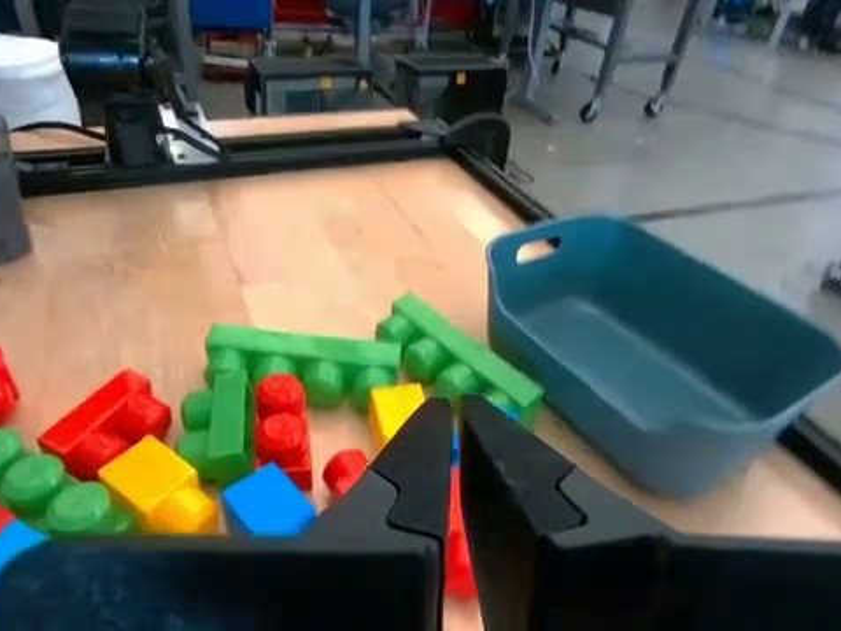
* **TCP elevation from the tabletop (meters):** 0.194
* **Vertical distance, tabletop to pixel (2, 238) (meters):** 0.022
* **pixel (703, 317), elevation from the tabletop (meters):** 0.049
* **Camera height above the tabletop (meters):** 0.274
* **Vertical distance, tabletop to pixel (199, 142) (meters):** 0.033
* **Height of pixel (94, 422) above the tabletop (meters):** 0.033
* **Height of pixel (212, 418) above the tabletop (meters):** 0.032
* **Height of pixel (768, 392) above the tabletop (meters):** 0.033
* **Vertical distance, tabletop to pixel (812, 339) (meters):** 0.079
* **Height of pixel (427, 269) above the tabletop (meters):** 0.000
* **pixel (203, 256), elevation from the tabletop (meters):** 0.000
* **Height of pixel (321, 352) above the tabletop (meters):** 0.033
